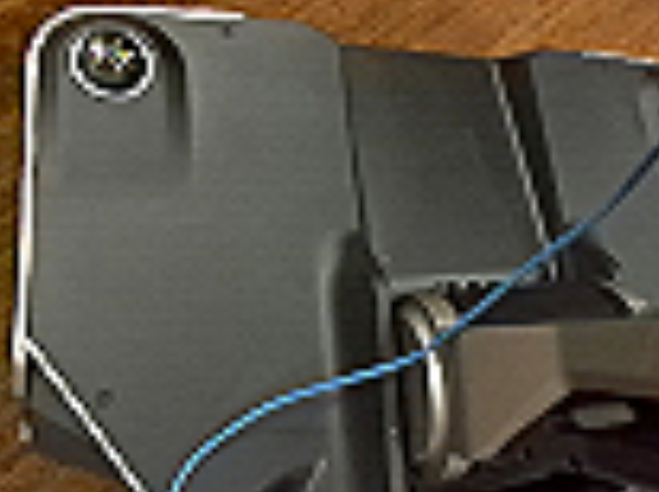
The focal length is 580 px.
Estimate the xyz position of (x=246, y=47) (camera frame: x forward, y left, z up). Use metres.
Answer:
(0.468, 0.064, 0.156)

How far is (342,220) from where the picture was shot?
1.453ft

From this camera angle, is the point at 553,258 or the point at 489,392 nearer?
the point at 489,392

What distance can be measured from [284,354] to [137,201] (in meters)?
0.147

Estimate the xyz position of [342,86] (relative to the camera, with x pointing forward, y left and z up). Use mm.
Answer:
(477, -11, 131)

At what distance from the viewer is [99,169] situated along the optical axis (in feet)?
1.377

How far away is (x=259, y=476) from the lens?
1.268ft

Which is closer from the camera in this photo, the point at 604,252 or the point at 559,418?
the point at 559,418

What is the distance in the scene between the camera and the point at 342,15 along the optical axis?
0.817 m

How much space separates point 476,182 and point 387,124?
0.320 ft

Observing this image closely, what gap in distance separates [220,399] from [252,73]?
0.247 m

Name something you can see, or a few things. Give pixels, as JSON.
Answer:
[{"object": "thin blue cable", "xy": [527, 265]}]

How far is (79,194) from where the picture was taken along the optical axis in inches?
16.28

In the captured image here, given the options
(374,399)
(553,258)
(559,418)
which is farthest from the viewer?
(553,258)

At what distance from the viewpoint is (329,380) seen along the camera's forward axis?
1.331 feet

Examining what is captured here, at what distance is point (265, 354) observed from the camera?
1.340 ft

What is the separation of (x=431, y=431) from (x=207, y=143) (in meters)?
0.261

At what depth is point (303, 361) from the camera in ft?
1.342
